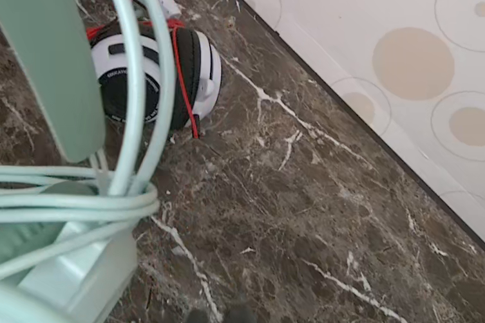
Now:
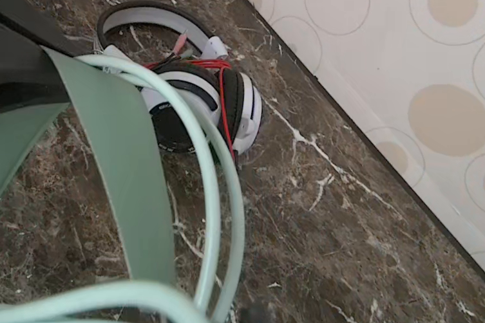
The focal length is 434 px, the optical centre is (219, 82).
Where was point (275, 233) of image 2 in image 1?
[245, 197]
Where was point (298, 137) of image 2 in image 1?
[262, 95]
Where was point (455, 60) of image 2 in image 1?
[417, 1]
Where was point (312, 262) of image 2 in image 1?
[285, 222]
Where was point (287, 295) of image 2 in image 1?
[262, 259]
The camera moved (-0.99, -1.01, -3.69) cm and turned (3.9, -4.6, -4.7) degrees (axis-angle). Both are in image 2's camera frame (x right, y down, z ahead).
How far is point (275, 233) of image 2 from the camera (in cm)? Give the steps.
Same point in image 1: (245, 197)
Lens distortion: small, but non-square pixels can throw off triangulation
Estimated depth ≈ 51.1 cm
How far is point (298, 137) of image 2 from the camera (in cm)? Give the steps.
Same point in image 1: (262, 95)
Lens distortion: small
Corrected for the turn = (262, 95) rotated by (-3.9, 4.6, 4.7) degrees = (295, 130)
Disparity in y = 130 − 137 = -7 px, too small to triangulate
Estimated depth ≈ 60.1 cm
